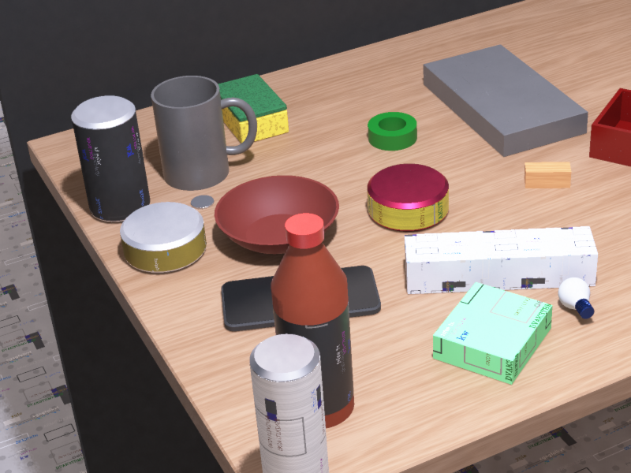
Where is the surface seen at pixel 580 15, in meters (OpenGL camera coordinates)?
(0.355, 0.297, -1.680)

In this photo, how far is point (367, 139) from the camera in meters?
1.446

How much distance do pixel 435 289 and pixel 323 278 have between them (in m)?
0.243

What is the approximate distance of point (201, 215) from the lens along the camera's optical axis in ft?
4.204

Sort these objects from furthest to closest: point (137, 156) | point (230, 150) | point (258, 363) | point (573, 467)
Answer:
point (573, 467)
point (230, 150)
point (137, 156)
point (258, 363)

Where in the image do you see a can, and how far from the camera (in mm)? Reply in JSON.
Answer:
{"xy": [408, 197], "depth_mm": 1278}

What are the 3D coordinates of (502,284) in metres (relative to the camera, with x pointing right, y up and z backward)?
(0.179, -0.046, -1.195)

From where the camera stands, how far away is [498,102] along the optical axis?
144.1cm

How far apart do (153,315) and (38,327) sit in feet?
3.894

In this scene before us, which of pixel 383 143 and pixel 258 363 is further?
pixel 383 143

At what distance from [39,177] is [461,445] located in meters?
0.754

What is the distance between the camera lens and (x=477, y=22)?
1.682m

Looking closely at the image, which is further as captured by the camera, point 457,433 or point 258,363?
point 457,433

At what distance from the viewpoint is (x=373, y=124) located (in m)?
1.436

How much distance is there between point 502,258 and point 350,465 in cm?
27.1

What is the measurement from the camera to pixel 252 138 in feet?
4.543

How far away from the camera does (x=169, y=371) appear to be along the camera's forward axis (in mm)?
1144

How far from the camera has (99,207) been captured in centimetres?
132.5
